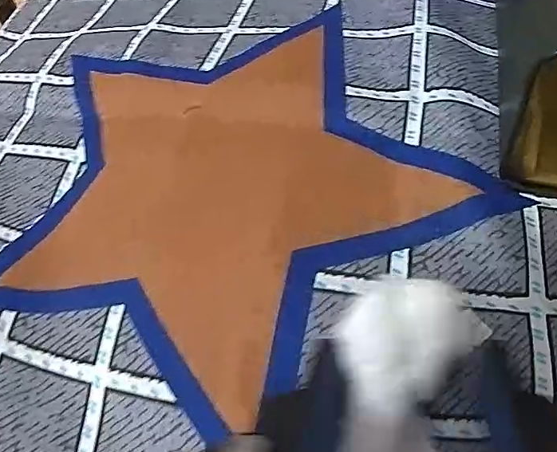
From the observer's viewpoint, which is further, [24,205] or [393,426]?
[24,205]

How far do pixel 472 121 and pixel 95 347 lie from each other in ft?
0.489

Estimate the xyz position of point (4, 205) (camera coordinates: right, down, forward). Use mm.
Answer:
(-113, -8, 176)

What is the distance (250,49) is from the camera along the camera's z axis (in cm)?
20.2

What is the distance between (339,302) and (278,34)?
0.415ft

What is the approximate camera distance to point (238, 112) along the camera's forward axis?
18.2 centimetres

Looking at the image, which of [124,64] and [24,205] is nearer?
[24,205]

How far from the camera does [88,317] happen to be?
0.489 ft

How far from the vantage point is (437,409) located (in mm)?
117

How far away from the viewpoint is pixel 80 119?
0.195 m

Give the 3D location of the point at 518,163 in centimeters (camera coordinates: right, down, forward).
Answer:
(7.5, -2.0, 14.1)

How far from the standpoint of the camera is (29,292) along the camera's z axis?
6.13 inches

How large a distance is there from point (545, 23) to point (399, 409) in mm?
110

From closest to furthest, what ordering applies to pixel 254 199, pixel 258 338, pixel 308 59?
pixel 258 338
pixel 254 199
pixel 308 59

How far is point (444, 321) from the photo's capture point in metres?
0.119

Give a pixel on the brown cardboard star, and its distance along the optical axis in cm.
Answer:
[225, 186], 16.6 cm

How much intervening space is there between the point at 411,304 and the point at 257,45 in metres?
0.135

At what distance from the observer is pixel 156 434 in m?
0.127
